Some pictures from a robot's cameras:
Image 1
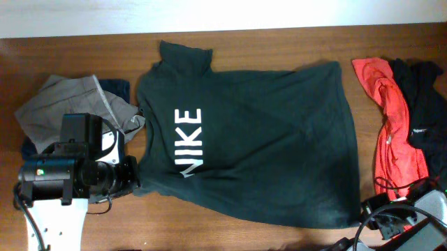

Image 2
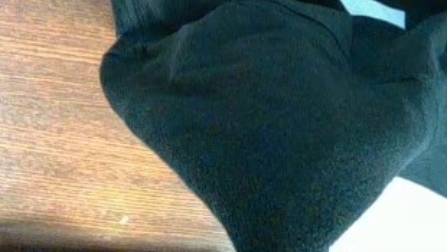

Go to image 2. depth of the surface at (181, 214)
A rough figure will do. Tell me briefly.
Estimated at 34 cm.
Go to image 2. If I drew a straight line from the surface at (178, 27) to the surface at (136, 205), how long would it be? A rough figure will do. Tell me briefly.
I'd say 13 cm.
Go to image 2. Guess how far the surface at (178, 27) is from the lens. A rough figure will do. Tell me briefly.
The depth is 28 cm.
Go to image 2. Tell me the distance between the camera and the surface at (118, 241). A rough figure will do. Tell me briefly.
I'd say 34 cm.
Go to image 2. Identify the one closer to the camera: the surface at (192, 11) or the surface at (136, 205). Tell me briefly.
The surface at (192, 11) sits closer.
